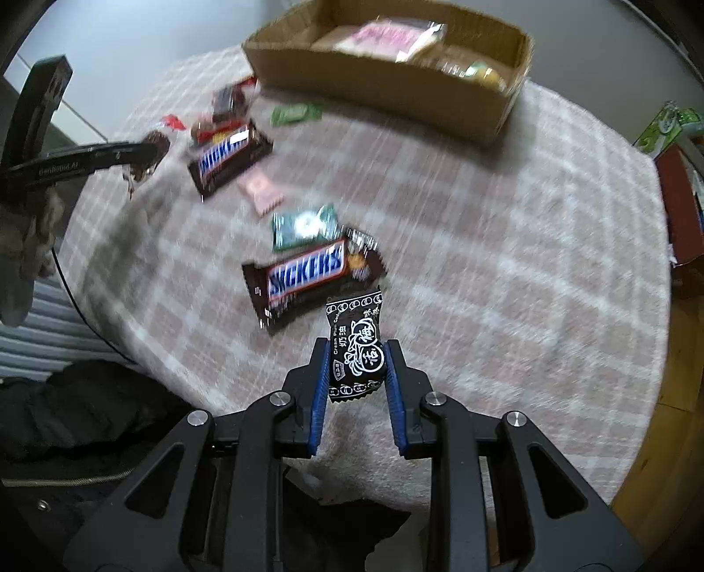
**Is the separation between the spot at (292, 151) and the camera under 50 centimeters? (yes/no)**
yes

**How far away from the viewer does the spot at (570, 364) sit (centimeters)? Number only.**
13.3

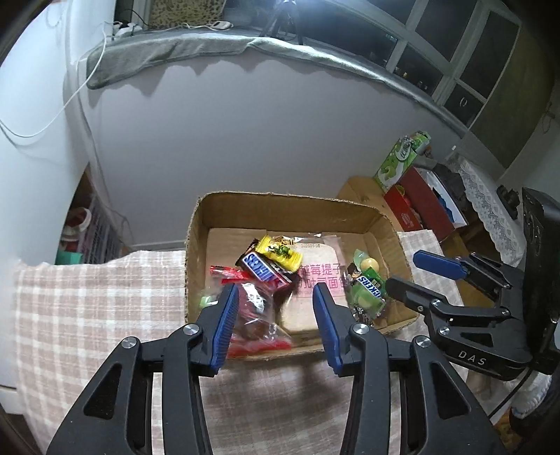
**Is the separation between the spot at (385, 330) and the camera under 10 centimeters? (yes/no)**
no

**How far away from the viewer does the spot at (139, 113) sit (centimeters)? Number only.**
41.1

